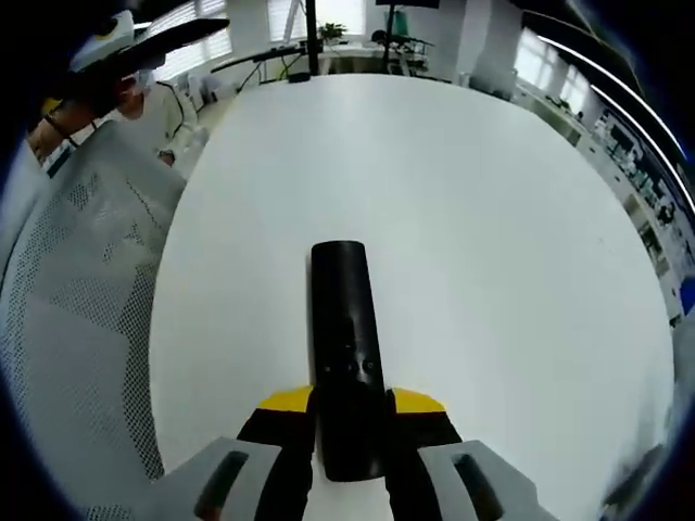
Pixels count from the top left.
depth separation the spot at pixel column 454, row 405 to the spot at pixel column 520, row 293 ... 3.8 centimeters.
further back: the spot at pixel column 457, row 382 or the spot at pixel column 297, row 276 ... The spot at pixel column 297, row 276.
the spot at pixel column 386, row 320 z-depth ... 16.1 centimeters.
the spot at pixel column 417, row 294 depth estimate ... 17.0 centimeters.
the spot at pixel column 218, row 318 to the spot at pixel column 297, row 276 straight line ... 7.3 centimeters.
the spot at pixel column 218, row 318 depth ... 15.9 centimeters.
